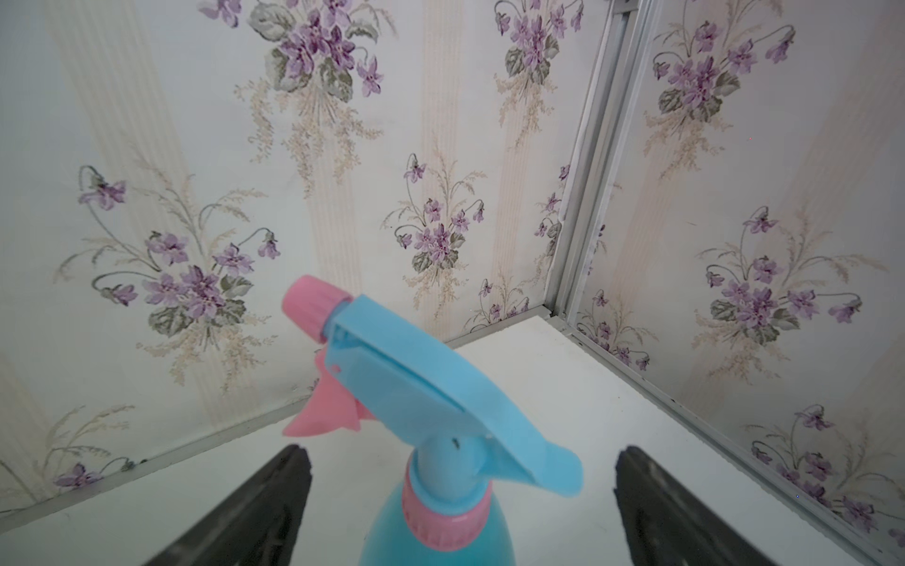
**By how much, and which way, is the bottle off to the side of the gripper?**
left 17 mm

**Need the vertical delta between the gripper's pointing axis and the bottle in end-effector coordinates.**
up 29 mm

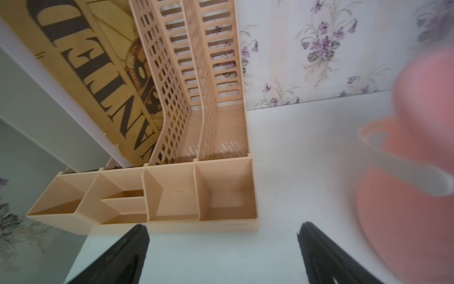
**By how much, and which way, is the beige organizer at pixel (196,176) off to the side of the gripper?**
left 39 mm

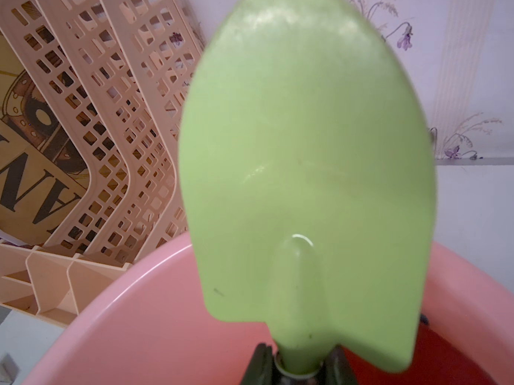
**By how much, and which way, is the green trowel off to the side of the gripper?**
right 3 mm

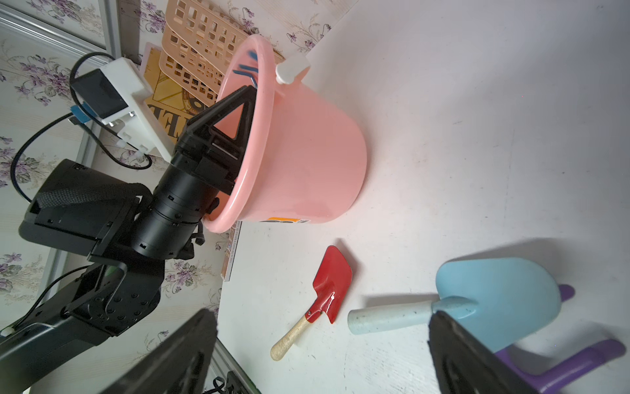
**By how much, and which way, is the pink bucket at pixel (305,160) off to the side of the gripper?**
left 15 mm

